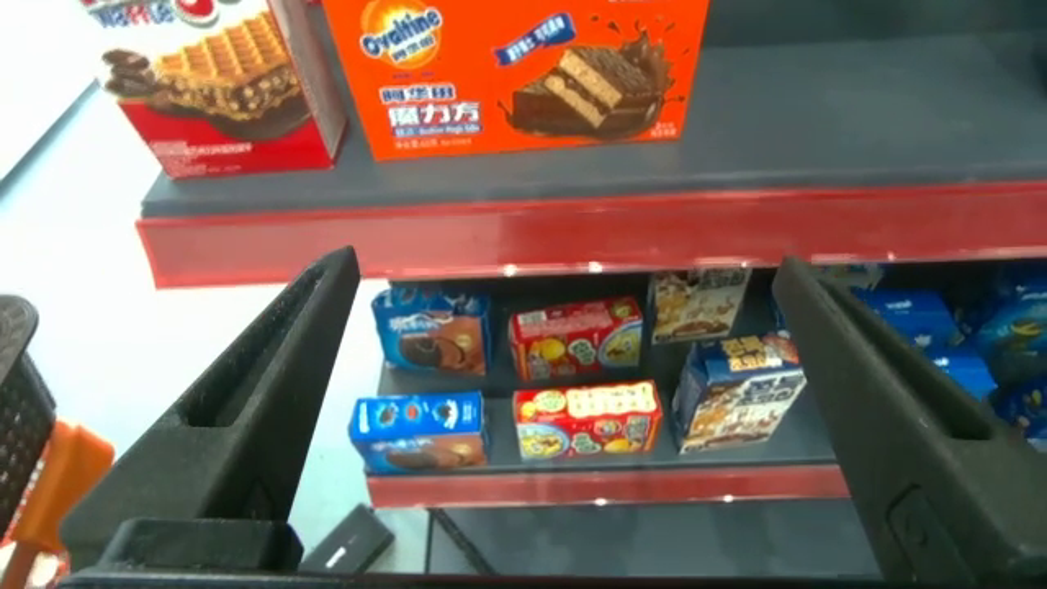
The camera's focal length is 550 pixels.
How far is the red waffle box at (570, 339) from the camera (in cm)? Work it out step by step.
Real size ~ 14.2 cm
Edges: (512, 348), (642, 328)
Size in the image = sqrt((642 - 512)**2 + (348 - 328)**2) = 132 px
Distance from the camera = focal length * real size / size in the image = 550 * 14.2 / 132 = 59.2 cm
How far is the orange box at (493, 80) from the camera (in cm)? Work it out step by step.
Real size ~ 16.3 cm
Edges: (349, 80), (691, 80)
Size in the image = 691 - 349 = 342 px
Distance from the camera = focal length * real size / size in the image = 550 * 16.3 / 342 = 26.2 cm
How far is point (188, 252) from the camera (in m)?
0.284
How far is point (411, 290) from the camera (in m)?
0.602
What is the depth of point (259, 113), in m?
0.260
